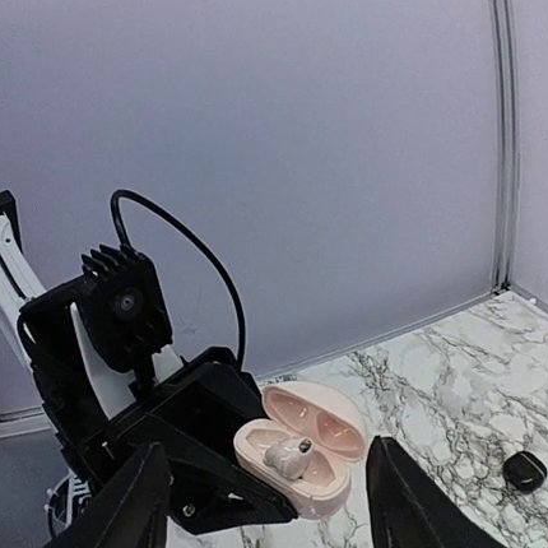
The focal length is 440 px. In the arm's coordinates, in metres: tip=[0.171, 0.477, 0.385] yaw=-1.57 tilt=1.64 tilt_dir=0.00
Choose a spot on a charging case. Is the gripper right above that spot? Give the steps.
Charging case: at (311, 411)
Spot straight below the gripper: below the picture
Gap right in the picture ≈ 0.011 m
Gap up in the picture ≈ 0.050 m
Picture right, in the arm's axes = (cos(yaw), sin(yaw)) = (cos(-1.57), sin(-1.57)) = (0.001, -1.000)
Picture up, in the arm's axes = (-sin(yaw), cos(yaw)) = (1.000, 0.001)
Move = gap right × picture right + gap up × picture up = 0.011 × (0.001, -1.000) + 0.050 × (1.000, 0.001) = (0.050, -0.011) m
Target = tip + move = (0.171, 0.477) + (0.050, -0.011) = (0.221, 0.466) m
Distance to move = √(0.050² + (-0.011)²) = 0.051 m
Lined up (within 0.02 m)? 0.051 ≥ 0.02, so no
